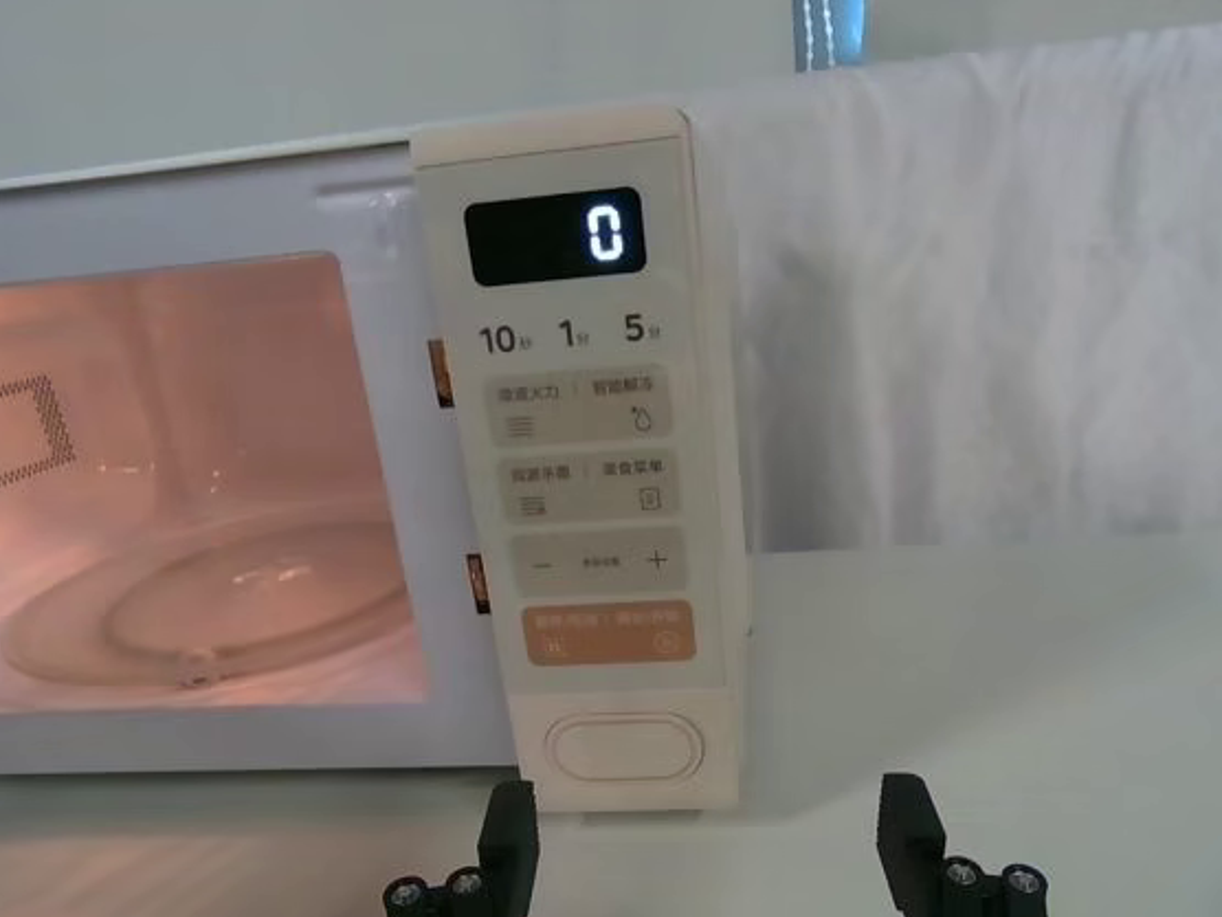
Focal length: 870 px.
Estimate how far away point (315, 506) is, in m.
0.60
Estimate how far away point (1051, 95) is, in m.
0.55
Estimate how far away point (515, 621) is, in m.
0.30
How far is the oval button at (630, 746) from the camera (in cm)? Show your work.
True span ≈ 5.6 cm
Opposite edges: (548, 746), (702, 746)
Apparent span = 702 - 548 = 154 px
Distance from the camera = focal length × true span / apparent span = 870 × 5.6 / 154 = 31.6 cm
